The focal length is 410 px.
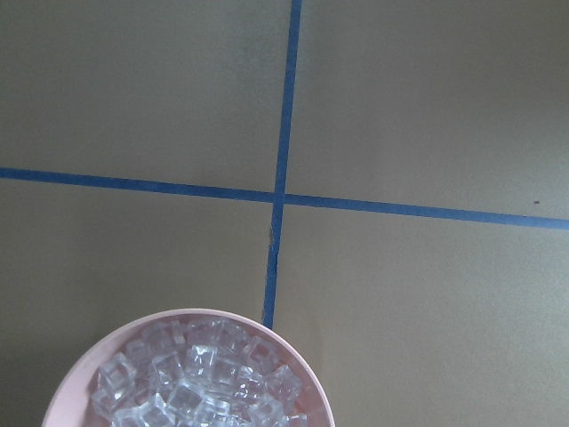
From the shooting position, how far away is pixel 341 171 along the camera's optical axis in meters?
0.41

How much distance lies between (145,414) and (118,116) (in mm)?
264

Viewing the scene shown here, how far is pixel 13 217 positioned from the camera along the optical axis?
1.239ft

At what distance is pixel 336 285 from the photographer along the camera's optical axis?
394 mm

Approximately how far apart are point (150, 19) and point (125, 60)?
4.9 centimetres

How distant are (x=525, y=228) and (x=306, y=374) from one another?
0.905 ft

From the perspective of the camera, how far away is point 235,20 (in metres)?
0.41

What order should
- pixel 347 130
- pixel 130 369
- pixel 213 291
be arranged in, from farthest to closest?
pixel 347 130, pixel 213 291, pixel 130 369

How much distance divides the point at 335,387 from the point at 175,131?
28.7 centimetres

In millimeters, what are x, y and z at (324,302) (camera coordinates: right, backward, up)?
(38, -391, -85)

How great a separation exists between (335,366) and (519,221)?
0.772 feet

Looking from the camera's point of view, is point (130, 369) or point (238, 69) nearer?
point (130, 369)

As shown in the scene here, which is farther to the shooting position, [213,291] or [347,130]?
[347,130]

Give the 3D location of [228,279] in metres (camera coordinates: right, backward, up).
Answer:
(-0.054, -0.387, -0.064)

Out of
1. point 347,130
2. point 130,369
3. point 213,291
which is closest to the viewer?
point 130,369

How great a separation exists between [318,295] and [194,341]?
0.415 feet

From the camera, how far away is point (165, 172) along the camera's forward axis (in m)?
0.39

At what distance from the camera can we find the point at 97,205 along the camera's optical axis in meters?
0.38

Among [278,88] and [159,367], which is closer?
[159,367]

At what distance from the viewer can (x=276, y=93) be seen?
408 millimetres

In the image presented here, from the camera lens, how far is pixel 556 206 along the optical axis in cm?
42.0

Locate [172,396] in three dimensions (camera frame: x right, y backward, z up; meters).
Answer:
(-0.087, -0.315, -0.141)

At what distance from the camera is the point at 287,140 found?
40.4cm
